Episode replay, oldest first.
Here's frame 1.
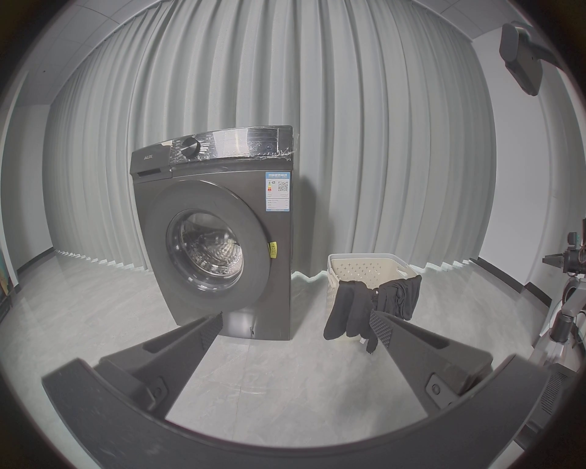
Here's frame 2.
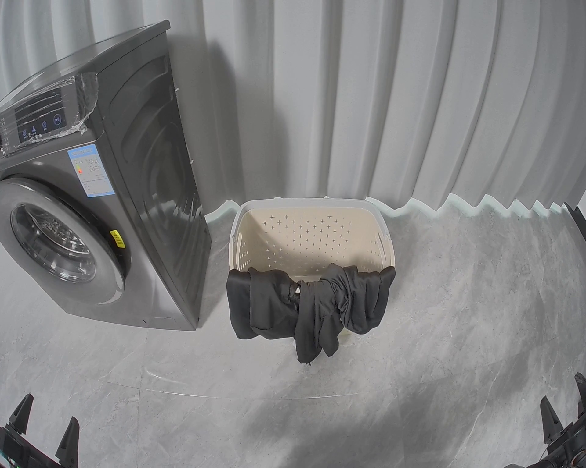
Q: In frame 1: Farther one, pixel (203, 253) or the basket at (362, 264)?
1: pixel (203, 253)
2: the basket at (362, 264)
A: 2
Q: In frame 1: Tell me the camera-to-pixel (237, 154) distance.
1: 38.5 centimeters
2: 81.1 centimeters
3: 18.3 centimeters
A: 1
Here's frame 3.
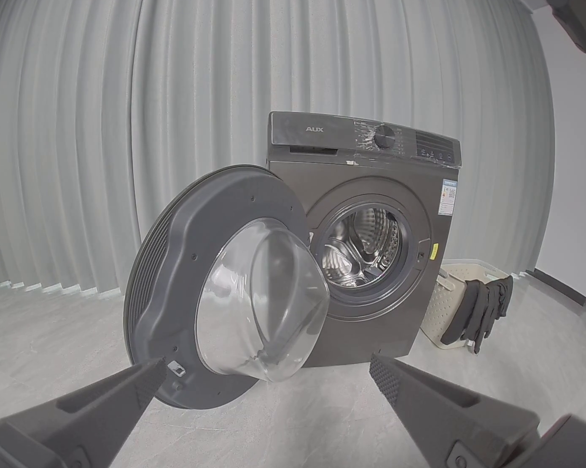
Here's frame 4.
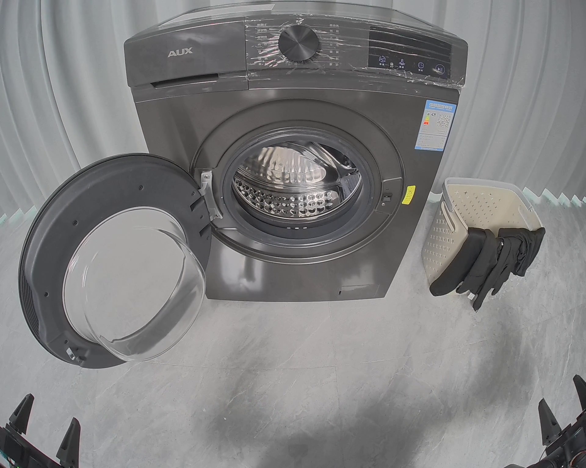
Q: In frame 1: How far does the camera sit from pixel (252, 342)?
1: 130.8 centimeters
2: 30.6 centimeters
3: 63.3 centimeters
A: 3
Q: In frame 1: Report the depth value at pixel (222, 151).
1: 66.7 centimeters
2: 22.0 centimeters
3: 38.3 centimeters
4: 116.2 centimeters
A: 3
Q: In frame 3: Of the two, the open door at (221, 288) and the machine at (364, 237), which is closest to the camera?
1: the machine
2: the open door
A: 2
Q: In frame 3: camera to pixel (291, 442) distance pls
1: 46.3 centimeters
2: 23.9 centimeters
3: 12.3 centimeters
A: 1
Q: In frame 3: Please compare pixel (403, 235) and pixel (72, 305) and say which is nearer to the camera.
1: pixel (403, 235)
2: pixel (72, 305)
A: 1
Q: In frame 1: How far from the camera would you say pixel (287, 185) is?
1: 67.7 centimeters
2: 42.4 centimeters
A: 2
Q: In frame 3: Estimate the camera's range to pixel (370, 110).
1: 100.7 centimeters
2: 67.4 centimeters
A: 1
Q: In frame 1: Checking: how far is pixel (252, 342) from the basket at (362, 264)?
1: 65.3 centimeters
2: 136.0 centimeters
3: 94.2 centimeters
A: 1
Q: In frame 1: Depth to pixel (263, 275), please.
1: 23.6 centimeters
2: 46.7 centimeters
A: 2
